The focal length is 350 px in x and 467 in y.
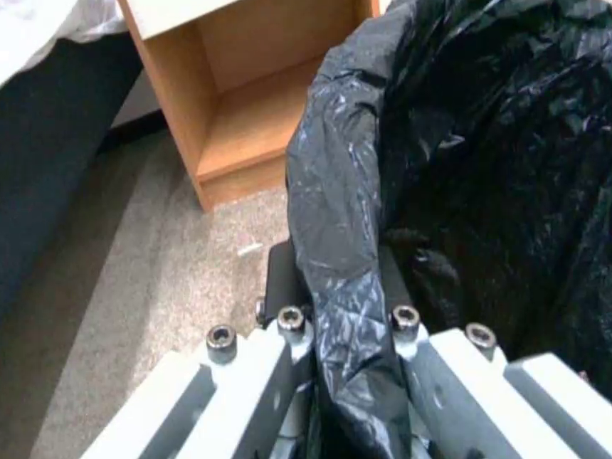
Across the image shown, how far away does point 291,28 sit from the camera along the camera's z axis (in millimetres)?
830

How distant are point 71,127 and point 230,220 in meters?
0.29

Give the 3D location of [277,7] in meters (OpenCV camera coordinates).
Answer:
(-0.066, -0.385, 0.805)

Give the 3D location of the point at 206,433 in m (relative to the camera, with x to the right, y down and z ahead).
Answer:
(-0.018, 0.028, 0.063)

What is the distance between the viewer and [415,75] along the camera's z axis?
0.16 meters

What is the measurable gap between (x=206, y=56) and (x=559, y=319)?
822 millimetres

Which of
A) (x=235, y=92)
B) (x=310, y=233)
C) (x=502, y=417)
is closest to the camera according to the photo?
(x=502, y=417)

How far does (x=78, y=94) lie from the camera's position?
0.54 metres

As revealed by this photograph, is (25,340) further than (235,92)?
No

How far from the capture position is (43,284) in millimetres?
720

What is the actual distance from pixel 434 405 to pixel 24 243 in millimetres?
517

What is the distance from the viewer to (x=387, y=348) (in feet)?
0.28

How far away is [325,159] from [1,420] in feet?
2.27

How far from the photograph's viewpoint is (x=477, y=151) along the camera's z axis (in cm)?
19.6

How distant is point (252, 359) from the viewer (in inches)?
3.10

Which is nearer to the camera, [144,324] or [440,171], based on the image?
[440,171]

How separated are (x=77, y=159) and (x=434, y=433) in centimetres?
60.7

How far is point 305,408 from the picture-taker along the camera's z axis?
9.2 centimetres

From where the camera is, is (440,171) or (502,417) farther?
(440,171)

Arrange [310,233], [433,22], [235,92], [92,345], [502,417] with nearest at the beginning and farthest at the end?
[502,417] → [310,233] → [433,22] → [92,345] → [235,92]

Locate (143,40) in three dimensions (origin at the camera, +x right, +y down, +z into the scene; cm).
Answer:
(-26.5, -23.1, 55.6)

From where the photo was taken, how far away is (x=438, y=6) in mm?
155
